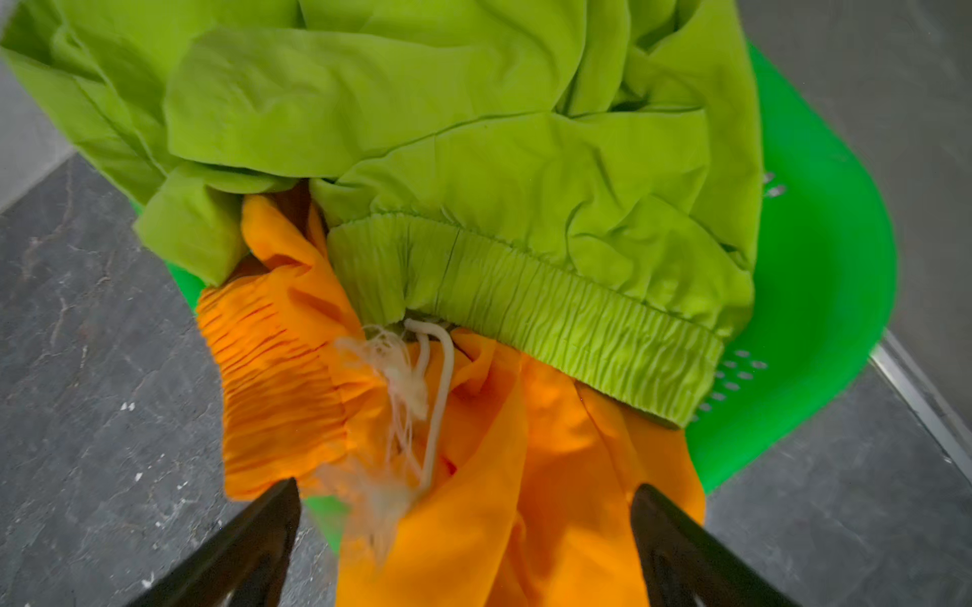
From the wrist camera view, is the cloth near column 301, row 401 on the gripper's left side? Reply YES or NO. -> YES
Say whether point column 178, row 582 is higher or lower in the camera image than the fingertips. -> In the camera image, point column 178, row 582 appears lower than the fingertips.
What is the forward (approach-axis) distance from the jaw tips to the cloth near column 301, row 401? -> 4.1 cm more.
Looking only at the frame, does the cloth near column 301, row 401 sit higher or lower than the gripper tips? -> The cloth near column 301, row 401 is higher in the frame.
